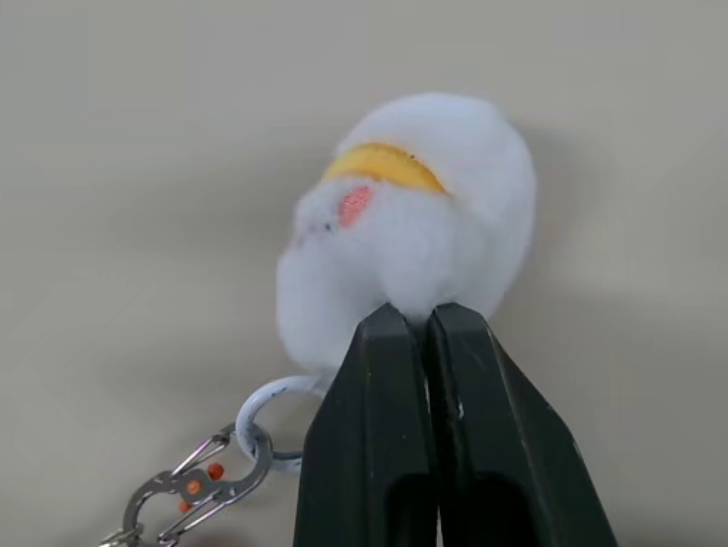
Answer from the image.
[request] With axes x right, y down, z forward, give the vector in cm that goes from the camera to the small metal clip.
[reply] (-3.4, 4.6, 11.8)
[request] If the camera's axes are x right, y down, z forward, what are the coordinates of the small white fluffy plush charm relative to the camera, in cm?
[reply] (0.8, -0.8, 8.9)
